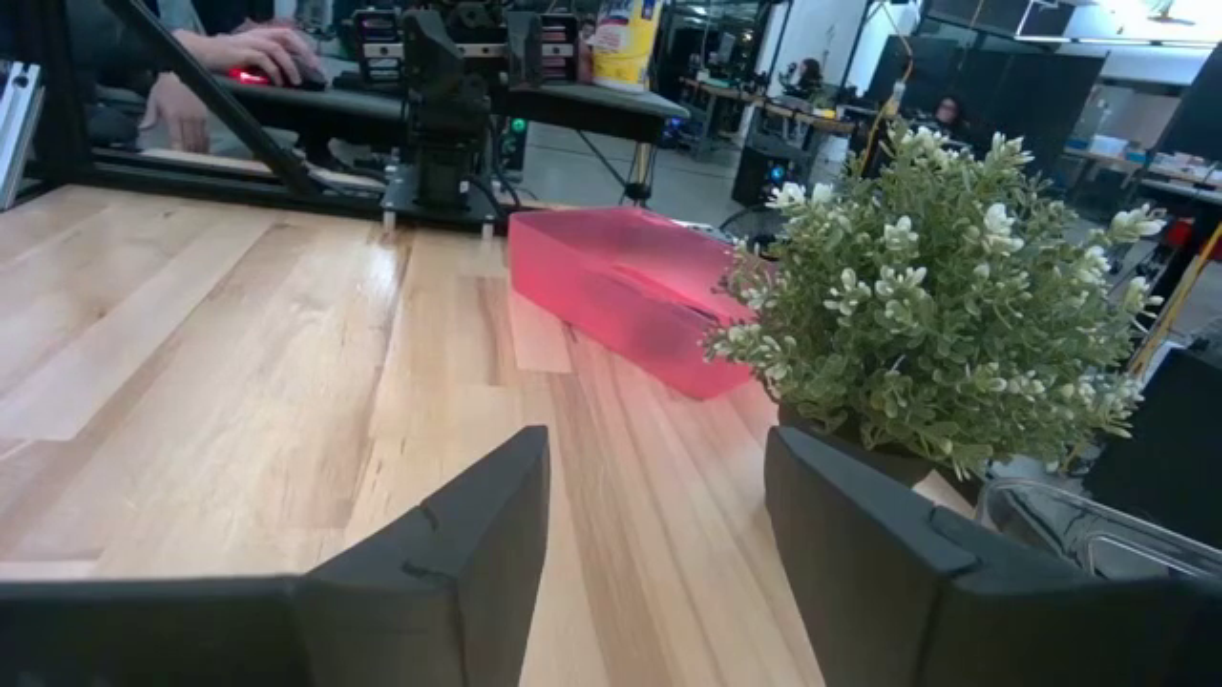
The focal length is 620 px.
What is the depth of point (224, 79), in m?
0.918
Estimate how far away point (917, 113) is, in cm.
427.3
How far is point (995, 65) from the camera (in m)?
4.056
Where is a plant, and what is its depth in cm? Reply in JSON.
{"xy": [940, 334], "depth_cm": 23.1}
